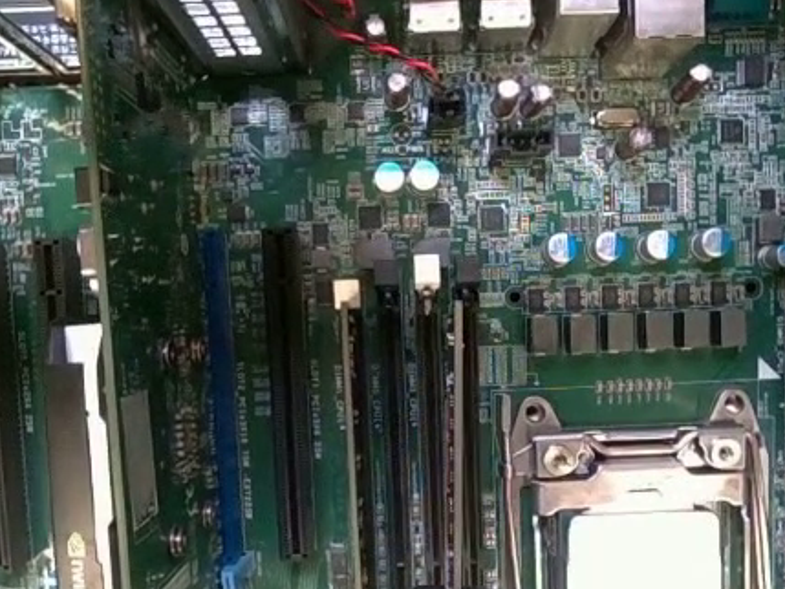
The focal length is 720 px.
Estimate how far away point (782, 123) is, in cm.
19.7
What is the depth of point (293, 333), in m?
0.198
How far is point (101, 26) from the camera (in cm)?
13.0
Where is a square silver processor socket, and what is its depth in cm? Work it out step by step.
Position in the image: (637, 527)
Edges: (536, 552), (770, 540)
Size in the image = √((770 − 536)² + (552 − 540)²) = 234 px
True size ≈ 6.6 cm
Distance = focal length × true size ÷ size in the image = 720 × 6.6 ÷ 234 = 20.3 cm
